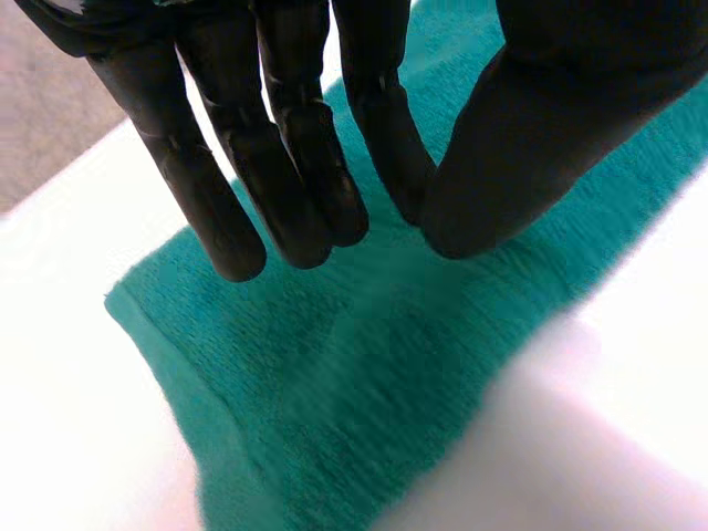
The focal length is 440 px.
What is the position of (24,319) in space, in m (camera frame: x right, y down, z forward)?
(-0.215, 0.032, 0.279)

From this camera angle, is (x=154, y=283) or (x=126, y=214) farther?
(x=126, y=214)

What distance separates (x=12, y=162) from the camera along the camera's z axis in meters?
0.516

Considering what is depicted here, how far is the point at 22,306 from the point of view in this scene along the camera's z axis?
29.5 centimetres

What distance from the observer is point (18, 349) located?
26.0 centimetres

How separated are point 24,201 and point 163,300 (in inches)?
17.31

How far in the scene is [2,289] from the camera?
33.7cm

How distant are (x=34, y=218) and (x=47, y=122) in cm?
15.2

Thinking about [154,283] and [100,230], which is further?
[100,230]

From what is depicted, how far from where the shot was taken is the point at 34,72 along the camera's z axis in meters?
0.500

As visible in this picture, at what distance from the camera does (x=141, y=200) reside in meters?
0.329

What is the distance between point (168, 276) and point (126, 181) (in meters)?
0.192

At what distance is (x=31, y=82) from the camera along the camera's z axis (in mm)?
501

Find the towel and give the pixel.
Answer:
(365, 377)

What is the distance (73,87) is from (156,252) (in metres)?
0.415

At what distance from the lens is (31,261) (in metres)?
0.354

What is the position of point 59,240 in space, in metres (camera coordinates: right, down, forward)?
(-0.245, -0.024, 0.357)
